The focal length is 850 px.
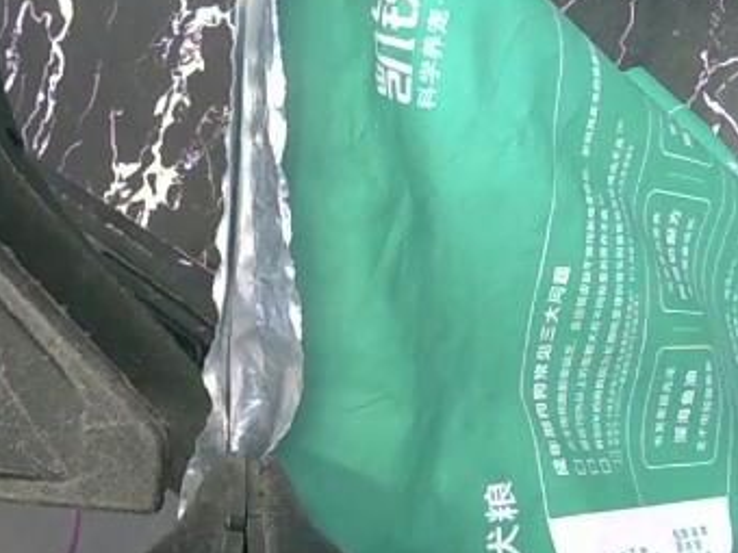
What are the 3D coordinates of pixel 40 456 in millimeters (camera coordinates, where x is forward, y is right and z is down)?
(114, -46, 25)

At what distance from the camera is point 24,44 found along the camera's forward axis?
2.197ft

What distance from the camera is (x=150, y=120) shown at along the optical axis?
60.9 cm

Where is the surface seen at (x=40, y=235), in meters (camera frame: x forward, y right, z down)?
(0.156, -0.062, -0.008)

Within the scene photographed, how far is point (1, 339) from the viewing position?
0.116 m

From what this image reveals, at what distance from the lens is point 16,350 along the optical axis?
0.379 ft

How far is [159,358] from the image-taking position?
15.3 centimetres

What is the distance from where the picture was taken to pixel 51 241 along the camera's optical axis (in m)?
0.156

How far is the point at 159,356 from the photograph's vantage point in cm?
15.4

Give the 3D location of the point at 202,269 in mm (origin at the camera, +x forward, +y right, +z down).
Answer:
(585, -115, -4)

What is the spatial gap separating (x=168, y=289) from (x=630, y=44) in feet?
1.088

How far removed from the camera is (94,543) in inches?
24.65

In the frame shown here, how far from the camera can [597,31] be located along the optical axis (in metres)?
0.471

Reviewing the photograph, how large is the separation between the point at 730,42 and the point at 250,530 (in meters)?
0.413
